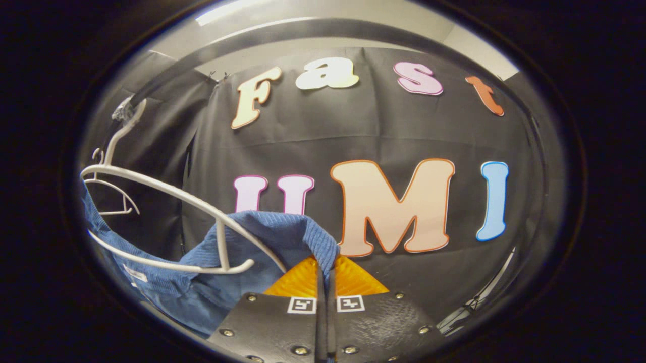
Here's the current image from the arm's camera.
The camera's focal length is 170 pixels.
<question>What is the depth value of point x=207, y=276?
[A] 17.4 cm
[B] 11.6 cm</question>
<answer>[B] 11.6 cm</answer>
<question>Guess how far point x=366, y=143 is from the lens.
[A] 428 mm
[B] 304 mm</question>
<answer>[A] 428 mm</answer>
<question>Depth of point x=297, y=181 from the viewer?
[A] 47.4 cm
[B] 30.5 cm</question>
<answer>[A] 47.4 cm</answer>
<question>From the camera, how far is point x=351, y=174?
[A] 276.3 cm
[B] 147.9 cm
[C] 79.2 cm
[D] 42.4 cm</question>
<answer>[D] 42.4 cm</answer>
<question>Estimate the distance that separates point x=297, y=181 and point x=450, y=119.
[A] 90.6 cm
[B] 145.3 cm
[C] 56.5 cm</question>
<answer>[C] 56.5 cm</answer>
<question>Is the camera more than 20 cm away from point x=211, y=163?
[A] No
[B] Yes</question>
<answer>[B] Yes</answer>
